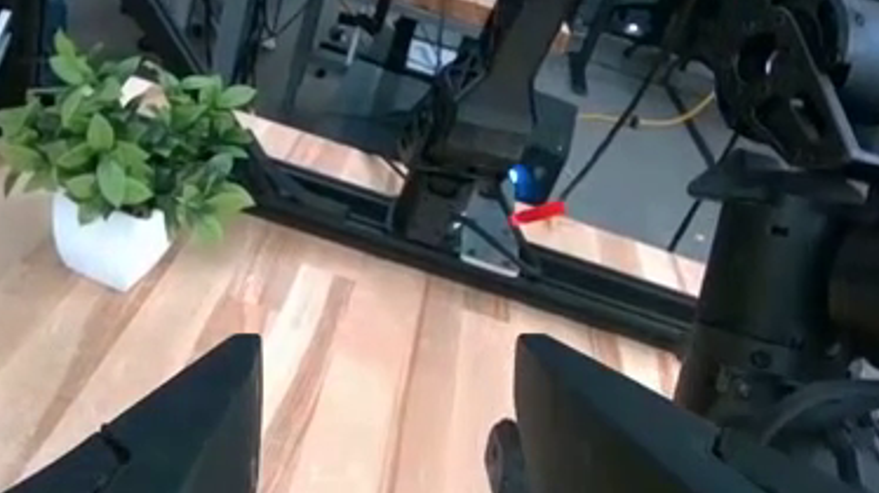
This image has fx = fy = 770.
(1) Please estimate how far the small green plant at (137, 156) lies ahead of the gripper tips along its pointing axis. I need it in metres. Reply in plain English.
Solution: Moving straight along its axis, the tool tip reaches the level of the small green plant at (137, 156) after 0.325 metres.
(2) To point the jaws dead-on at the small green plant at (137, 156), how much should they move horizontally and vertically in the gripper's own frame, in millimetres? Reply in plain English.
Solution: In the gripper frame, pointing the fingers straight at the small green plant at (137, 156) calls for a shift of 121 millimetres to the left and 49 millimetres down.
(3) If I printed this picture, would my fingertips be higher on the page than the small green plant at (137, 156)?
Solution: No.
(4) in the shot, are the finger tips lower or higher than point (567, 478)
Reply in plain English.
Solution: In the shot, the finger tips appear higher than point (567, 478).
